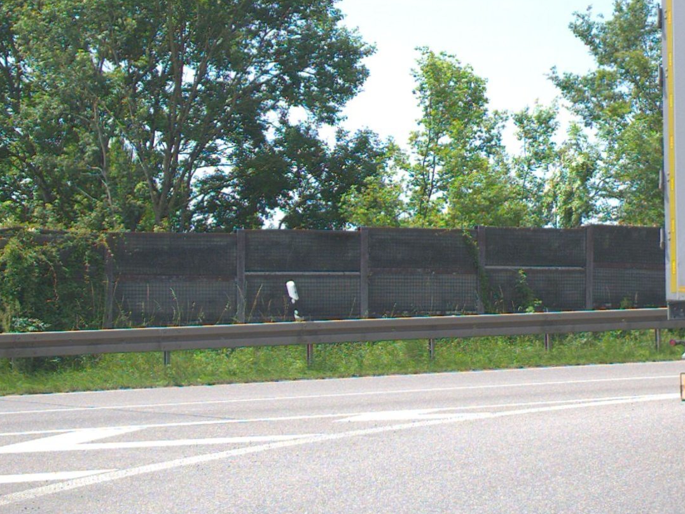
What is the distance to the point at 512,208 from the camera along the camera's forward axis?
3417cm

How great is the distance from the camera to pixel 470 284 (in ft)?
107

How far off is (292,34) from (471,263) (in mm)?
11247

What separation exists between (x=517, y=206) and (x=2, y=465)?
62.4 ft

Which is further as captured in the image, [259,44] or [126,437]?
[259,44]

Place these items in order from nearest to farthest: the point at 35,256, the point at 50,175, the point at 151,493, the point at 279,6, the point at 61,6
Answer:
the point at 151,493, the point at 35,256, the point at 61,6, the point at 50,175, the point at 279,6

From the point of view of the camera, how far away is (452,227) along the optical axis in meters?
36.7

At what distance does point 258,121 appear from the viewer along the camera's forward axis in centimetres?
4546

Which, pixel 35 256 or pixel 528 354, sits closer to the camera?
pixel 35 256

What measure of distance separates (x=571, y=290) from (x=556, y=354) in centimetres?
215

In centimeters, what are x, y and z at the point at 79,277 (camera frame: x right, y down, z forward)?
(-355, 27, 2948)

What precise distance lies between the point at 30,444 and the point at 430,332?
1302 cm

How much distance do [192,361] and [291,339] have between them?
138 centimetres

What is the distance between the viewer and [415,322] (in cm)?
3037

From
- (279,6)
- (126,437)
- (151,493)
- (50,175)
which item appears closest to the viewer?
(151,493)

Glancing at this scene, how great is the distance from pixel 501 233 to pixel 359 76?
10058 mm

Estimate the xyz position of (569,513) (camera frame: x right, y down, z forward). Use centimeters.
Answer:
(133, 148, 1270)

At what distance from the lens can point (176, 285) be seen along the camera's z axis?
30.2m

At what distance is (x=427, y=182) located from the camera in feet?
127

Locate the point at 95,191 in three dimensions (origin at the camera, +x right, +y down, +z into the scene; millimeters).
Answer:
(-4763, -1267, 42225)

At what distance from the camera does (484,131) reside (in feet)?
112

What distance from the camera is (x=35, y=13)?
39907 millimetres

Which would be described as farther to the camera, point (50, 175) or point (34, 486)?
point (50, 175)
